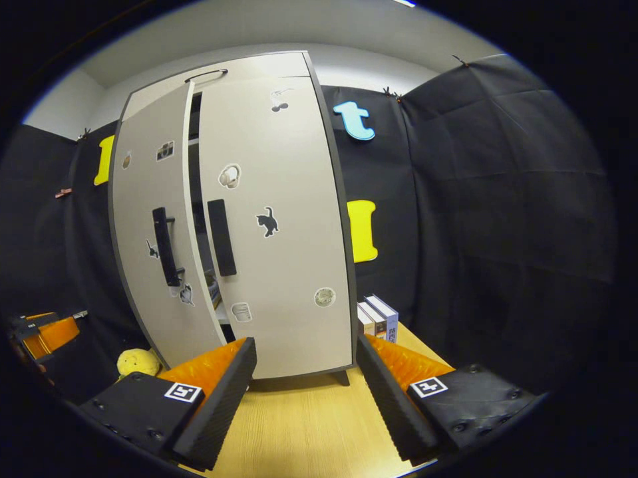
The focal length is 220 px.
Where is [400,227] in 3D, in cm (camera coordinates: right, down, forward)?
(40.0, -6.8, 99.2)

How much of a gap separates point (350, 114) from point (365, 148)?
235 millimetres

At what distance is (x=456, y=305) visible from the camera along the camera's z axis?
0.811 meters

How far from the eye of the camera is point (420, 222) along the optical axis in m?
1.034

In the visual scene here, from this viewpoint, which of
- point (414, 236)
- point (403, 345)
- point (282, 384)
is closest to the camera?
point (282, 384)

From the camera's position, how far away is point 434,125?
2.607 feet

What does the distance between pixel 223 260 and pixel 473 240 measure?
90.3 cm

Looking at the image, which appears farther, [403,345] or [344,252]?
[403,345]

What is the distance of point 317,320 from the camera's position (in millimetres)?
405

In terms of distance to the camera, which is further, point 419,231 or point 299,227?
point 419,231

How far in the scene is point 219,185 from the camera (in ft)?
1.118

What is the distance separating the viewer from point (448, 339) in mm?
821

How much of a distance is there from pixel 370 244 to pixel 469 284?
511 millimetres

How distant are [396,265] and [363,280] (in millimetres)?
204

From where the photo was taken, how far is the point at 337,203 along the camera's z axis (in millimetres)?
394

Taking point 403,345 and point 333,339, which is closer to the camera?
point 333,339

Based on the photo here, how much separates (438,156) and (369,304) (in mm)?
824

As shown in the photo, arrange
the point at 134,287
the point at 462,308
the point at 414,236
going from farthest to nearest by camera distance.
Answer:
1. the point at 414,236
2. the point at 462,308
3. the point at 134,287

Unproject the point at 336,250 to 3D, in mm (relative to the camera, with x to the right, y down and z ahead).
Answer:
(33, 26, 401)

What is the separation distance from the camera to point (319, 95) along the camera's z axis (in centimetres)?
36.8

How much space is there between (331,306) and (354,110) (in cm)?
106.8

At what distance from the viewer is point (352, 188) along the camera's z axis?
89.8cm

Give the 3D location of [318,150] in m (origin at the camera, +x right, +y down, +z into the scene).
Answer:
(0.002, -0.193, 0.376)
